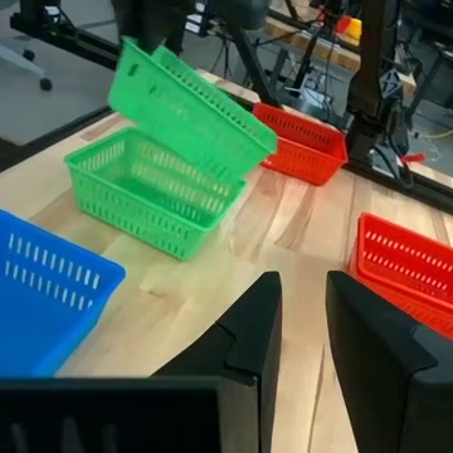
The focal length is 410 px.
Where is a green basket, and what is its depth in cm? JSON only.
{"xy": [189, 107], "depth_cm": 35.1}
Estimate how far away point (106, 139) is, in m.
0.417
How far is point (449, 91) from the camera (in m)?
4.549
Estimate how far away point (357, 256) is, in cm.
40.7
